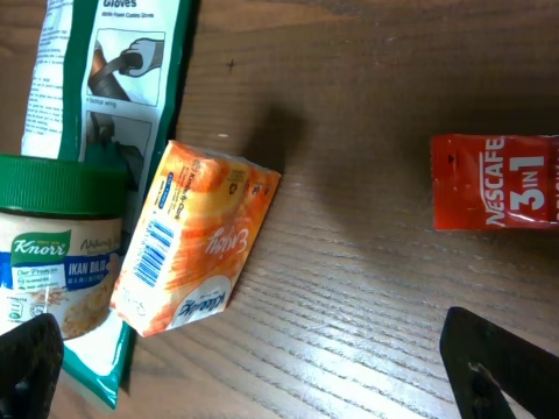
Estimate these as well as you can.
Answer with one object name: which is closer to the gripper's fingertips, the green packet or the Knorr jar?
the Knorr jar
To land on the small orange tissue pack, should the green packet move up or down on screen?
down
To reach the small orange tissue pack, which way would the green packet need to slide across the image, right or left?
right
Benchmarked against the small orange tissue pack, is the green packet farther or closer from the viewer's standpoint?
farther
